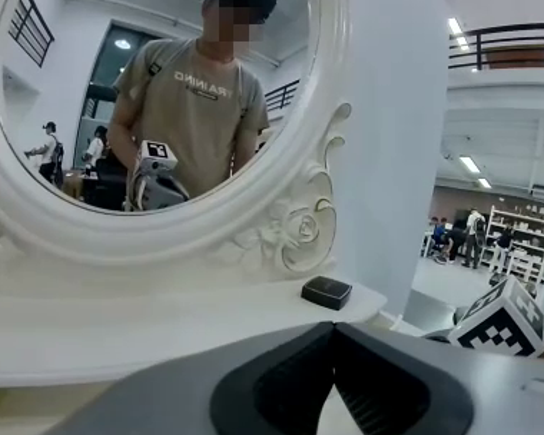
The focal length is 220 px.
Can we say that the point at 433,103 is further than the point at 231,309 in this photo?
Yes

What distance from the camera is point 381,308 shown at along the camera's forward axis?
1.020 feet

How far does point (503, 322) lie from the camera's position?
102 millimetres

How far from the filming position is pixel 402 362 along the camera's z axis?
0.056 m

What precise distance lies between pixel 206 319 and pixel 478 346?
28.9cm

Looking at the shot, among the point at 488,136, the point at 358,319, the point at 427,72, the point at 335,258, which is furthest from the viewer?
the point at 488,136

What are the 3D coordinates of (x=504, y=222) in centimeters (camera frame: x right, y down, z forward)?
(455.9, 10.4, 272.1)

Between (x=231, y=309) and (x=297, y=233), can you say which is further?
(x=297, y=233)

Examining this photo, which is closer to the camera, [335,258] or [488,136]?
[335,258]

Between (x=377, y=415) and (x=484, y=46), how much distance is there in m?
3.755

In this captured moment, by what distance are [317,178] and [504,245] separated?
16.307 feet

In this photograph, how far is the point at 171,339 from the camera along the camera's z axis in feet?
0.700

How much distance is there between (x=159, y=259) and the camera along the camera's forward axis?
26.0cm

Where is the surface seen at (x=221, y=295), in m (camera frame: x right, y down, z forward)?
(-0.075, 0.109, 0.306)

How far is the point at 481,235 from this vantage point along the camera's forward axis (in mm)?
2977

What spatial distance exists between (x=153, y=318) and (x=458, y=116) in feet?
11.219

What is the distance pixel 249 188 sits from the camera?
0.965 ft

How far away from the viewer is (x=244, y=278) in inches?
13.13

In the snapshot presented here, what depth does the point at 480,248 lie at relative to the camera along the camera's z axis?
2963mm

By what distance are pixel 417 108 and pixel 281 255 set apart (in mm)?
593

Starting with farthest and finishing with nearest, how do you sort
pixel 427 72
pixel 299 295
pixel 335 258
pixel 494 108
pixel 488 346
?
pixel 494 108 → pixel 427 72 → pixel 335 258 → pixel 299 295 → pixel 488 346

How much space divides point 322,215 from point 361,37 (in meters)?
0.381

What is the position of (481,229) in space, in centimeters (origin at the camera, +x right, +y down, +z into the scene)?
(409.5, 25.3, 298.9)
